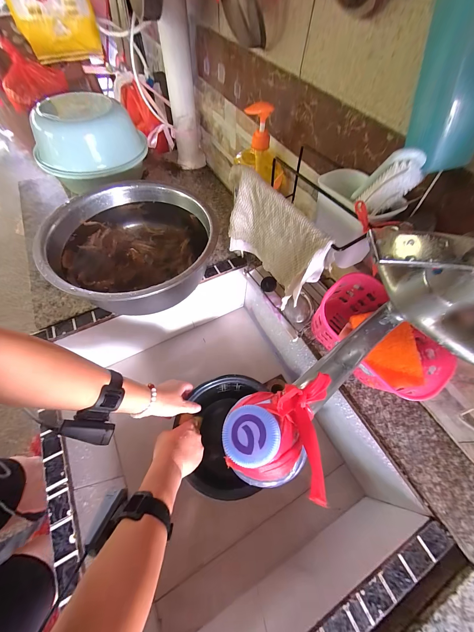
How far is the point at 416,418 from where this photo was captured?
0.414 meters

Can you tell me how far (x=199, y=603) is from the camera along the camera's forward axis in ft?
1.433

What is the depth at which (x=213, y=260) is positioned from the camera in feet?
2.022

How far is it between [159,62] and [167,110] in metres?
0.202

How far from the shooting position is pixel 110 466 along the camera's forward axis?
1.660 ft

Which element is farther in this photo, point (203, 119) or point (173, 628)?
point (203, 119)

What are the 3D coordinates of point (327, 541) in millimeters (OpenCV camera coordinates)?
(177, 443, 461)

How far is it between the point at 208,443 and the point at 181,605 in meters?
0.272

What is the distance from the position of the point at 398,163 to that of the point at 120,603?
0.502 metres

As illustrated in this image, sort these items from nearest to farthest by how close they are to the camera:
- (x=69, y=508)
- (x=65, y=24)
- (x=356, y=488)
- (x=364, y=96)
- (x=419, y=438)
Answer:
(x=364, y=96), (x=69, y=508), (x=419, y=438), (x=356, y=488), (x=65, y=24)

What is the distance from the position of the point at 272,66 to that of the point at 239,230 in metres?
0.322

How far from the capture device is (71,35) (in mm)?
684

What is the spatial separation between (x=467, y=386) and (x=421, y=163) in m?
0.317

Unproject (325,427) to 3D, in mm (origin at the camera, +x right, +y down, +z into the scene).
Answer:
(217, 273, 575)

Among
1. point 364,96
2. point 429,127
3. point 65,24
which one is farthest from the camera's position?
point 65,24

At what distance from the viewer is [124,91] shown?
31.23 inches

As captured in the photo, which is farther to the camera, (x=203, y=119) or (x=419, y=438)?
(x=203, y=119)

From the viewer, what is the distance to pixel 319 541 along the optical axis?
47.0 centimetres

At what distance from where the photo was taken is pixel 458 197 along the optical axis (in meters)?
0.265

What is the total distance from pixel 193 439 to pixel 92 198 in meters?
0.560

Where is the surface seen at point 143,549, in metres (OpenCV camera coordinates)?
(-0.106, 0.264, 0.266)

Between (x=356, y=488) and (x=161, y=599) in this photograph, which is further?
(x=356, y=488)

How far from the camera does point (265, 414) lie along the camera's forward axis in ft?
0.426
